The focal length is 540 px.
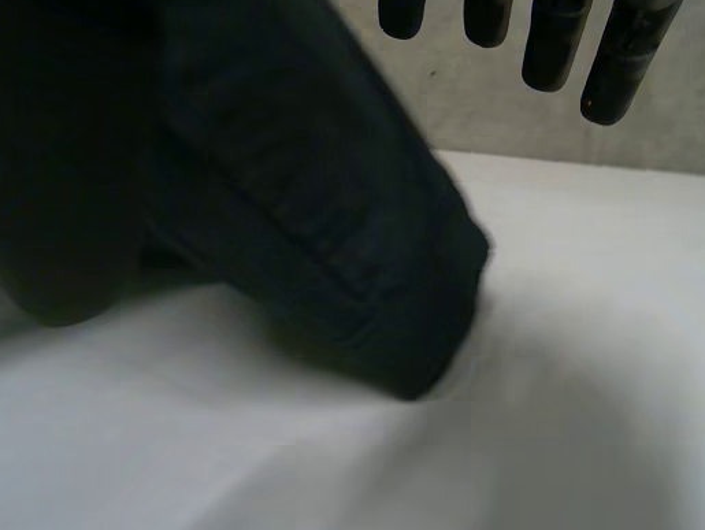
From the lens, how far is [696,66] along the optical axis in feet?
1.71

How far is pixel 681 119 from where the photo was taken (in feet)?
1.78

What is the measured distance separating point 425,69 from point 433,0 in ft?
0.27

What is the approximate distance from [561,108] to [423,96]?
0.18 m

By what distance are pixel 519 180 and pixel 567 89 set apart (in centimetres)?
12.8

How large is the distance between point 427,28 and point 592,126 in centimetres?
23.9

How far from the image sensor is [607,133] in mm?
588

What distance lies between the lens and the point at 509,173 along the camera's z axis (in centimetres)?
59.6

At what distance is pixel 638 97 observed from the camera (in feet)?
1.83

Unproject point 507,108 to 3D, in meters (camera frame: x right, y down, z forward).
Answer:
(0.189, -0.191, 0.644)

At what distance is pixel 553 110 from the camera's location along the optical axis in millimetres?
613

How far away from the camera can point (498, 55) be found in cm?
62.7

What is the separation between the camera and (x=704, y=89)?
52.2 centimetres

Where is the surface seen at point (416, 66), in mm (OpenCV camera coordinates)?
(84, -260, 693)

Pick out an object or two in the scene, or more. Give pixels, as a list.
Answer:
- shorts [286,195]
- white worktop [560,399]
